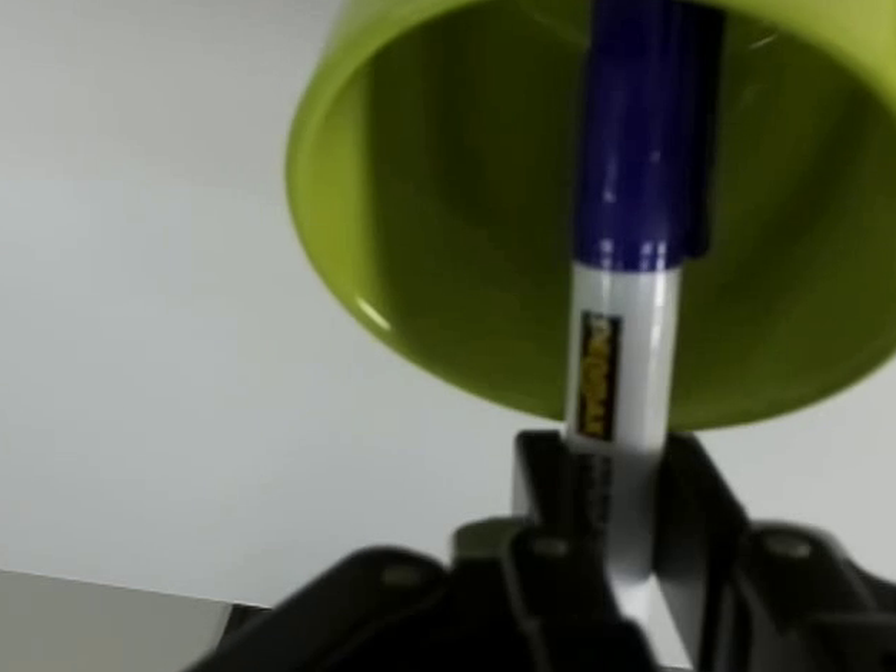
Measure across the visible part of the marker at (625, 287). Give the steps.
Real size: about 1.5 cm
Opposite edges: (572, 283), (679, 292)
Size in pixels = sqrt((679 - 572)^2 + (292 - 283)^2) = 107 px
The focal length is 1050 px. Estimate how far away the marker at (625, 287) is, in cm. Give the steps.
Depth = focal length * real size / size in pixels = 1050 * 1.5 / 107 = 14.7 cm
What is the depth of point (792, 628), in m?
0.110
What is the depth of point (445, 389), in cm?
35.0
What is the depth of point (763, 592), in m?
0.121
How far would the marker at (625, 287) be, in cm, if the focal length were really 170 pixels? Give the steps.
Depth = focal length * real size / size in pixels = 170 * 1.5 / 107 = 2.4 cm
